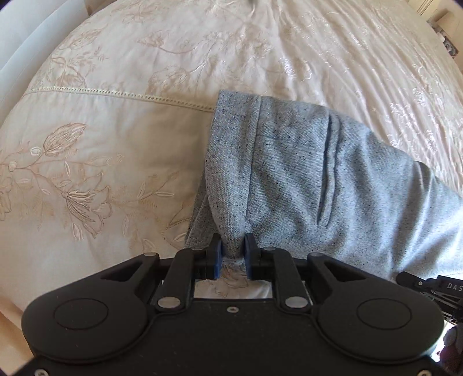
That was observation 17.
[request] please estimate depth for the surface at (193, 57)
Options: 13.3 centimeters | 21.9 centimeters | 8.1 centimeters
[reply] 21.9 centimeters
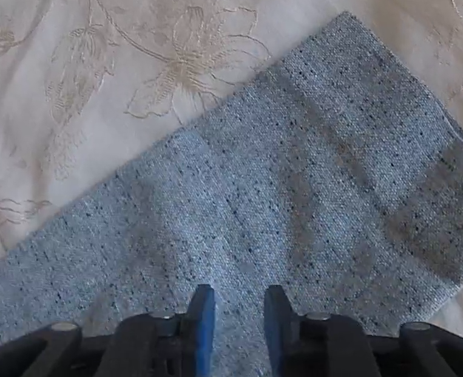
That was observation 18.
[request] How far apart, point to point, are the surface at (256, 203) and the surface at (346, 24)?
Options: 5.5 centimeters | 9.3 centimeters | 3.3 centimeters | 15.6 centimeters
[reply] 9.3 centimeters
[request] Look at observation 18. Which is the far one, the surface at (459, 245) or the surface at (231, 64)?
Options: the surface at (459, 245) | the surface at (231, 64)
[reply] the surface at (231, 64)
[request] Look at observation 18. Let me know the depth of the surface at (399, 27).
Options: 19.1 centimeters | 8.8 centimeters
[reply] 19.1 centimeters
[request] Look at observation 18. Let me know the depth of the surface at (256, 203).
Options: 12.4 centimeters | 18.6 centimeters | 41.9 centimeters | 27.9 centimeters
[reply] 18.6 centimeters
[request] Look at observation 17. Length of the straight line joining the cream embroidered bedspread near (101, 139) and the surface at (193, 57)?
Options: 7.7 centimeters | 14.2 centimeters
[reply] 14.2 centimeters
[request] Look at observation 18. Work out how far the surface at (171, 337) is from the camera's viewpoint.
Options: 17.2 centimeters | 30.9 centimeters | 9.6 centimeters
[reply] 9.6 centimeters
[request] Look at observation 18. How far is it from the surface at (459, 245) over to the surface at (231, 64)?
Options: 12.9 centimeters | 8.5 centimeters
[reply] 12.9 centimeters
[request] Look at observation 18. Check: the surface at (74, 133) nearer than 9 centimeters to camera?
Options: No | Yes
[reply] No
